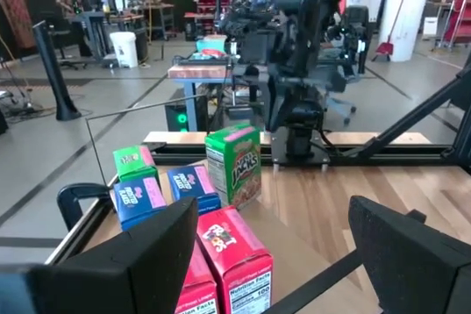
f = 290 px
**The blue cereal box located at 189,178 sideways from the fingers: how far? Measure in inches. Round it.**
3 inches left.

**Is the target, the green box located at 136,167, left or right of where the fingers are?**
Left.

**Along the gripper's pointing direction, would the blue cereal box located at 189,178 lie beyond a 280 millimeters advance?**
No.

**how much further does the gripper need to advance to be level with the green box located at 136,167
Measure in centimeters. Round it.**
~20 centimeters.

